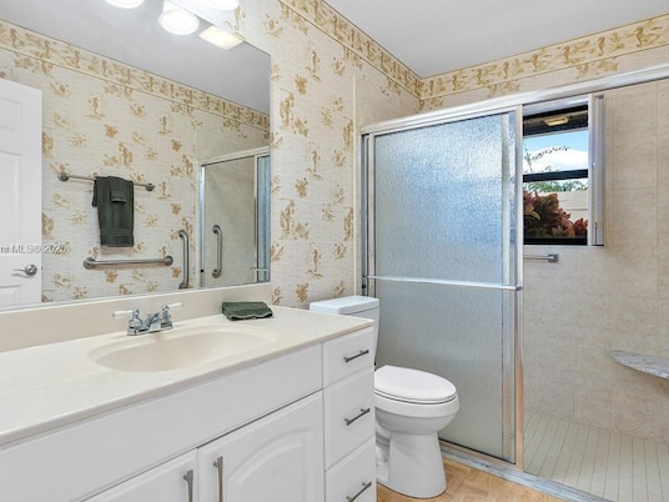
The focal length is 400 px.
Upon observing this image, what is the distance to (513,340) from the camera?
1.91 m

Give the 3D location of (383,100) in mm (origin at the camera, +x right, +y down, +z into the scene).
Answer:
(309, -959, 2598)

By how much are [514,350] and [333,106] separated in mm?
1499

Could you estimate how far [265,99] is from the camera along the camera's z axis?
176 cm

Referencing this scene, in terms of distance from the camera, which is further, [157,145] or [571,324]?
[571,324]

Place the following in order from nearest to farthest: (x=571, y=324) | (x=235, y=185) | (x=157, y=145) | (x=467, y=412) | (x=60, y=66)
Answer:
(x=60, y=66), (x=157, y=145), (x=235, y=185), (x=467, y=412), (x=571, y=324)

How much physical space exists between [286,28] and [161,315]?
141cm

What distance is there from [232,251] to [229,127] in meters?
0.51

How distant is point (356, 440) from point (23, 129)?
4.55 ft

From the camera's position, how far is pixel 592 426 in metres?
2.51

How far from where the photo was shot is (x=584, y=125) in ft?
8.48

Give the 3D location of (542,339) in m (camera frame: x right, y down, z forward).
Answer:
(1.32, 0.56, 2.67)

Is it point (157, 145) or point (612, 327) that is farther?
point (612, 327)

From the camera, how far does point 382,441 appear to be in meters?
2.02

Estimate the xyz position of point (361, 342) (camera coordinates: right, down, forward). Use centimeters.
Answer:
(9, 32, 143)

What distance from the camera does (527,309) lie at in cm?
269

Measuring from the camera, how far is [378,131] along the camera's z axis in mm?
2304

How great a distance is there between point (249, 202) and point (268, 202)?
10cm

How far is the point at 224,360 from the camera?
0.96 m

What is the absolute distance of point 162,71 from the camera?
1.41m

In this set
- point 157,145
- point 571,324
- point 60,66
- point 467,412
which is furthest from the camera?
point 571,324

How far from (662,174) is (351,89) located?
173 cm

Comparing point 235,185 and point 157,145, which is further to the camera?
point 235,185
